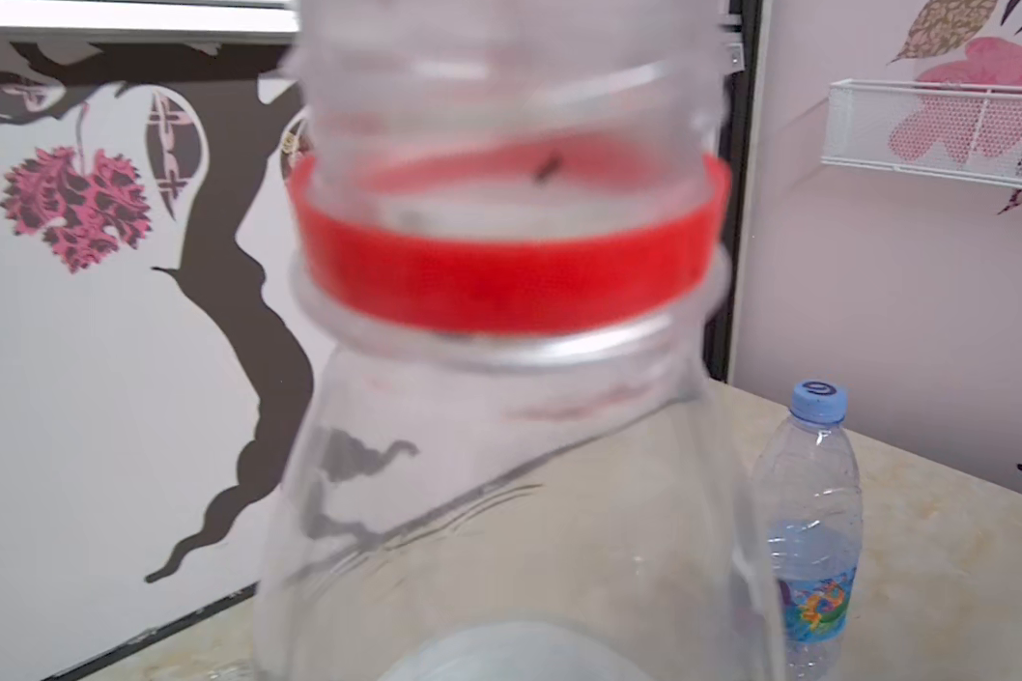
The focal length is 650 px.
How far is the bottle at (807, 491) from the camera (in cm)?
44.7
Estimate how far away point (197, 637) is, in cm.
49.3
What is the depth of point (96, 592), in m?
0.499
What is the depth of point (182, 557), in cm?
53.8
